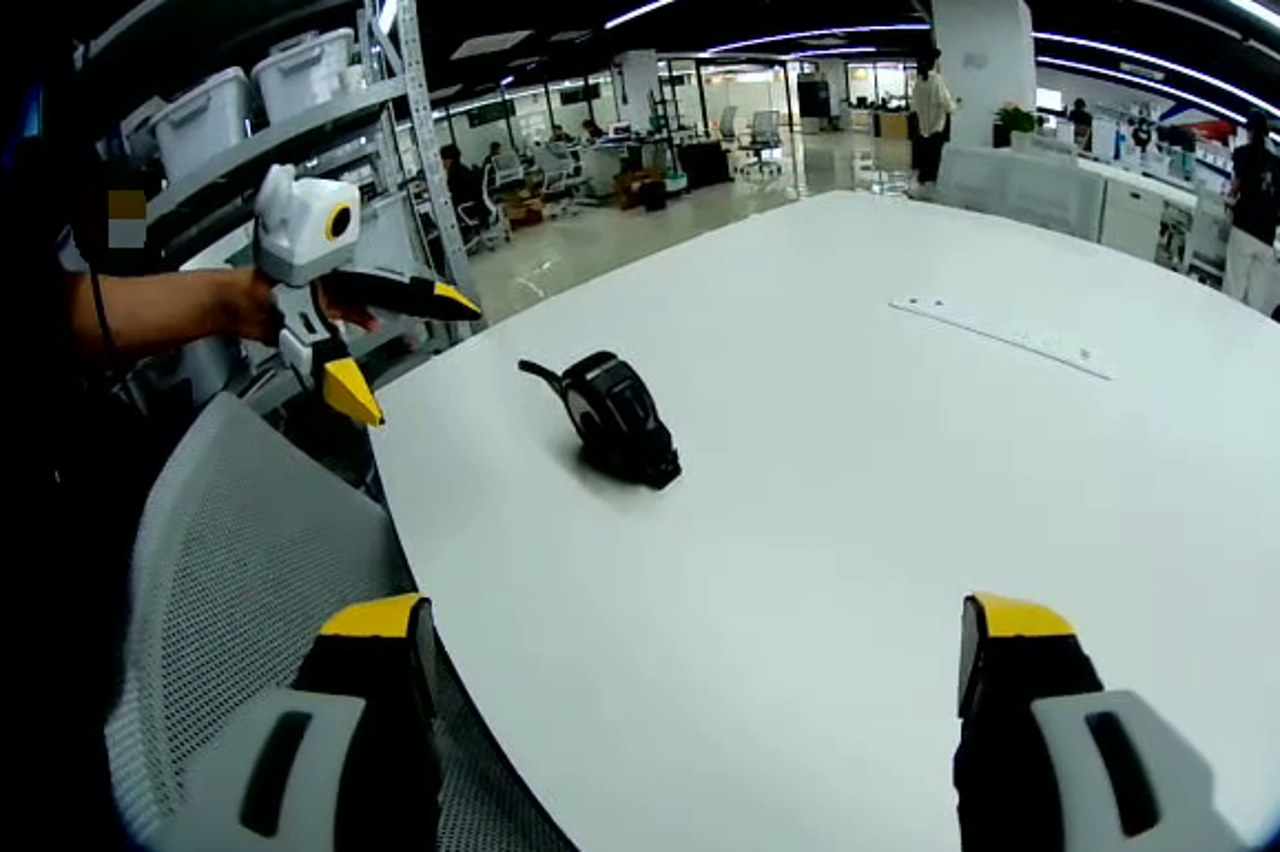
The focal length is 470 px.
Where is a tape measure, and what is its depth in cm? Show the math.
Pixel: (616, 426)
Endpoints: (574, 365), (663, 486)
Size in pixels = √((663 - 574)² + (486 - 365)²) = 150 px
True size ≈ 11.2 cm
Depth = focal length · true size / size in pixels = 470 · 11.2 / 150 = 35.1 cm
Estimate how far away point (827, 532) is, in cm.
29.0
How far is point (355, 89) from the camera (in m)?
0.71
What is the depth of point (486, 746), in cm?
19.6
